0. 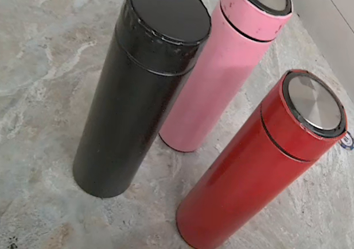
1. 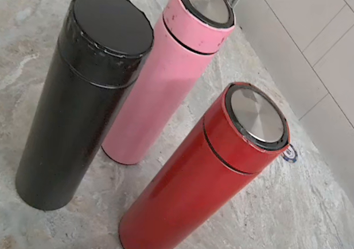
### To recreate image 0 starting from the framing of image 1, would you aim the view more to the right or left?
left

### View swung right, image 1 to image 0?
no

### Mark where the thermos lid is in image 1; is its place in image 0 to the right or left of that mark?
right

